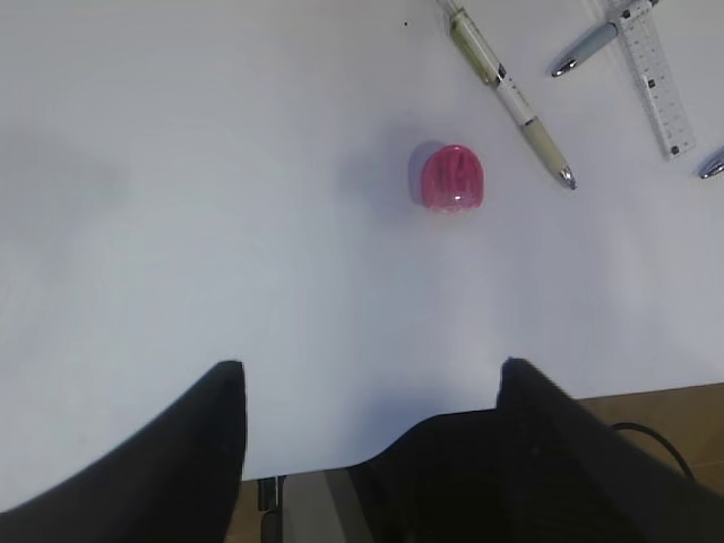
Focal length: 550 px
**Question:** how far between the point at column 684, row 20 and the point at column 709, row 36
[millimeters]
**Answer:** 23

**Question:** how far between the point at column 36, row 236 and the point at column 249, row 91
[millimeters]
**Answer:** 144

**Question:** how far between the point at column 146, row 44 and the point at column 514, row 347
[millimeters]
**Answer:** 293

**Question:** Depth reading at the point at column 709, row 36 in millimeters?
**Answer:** 404

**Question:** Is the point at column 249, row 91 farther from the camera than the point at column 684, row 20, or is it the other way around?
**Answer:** point at column 684, row 20

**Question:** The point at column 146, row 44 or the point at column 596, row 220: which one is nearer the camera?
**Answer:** point at column 146, row 44

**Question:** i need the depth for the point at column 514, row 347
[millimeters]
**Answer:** 368

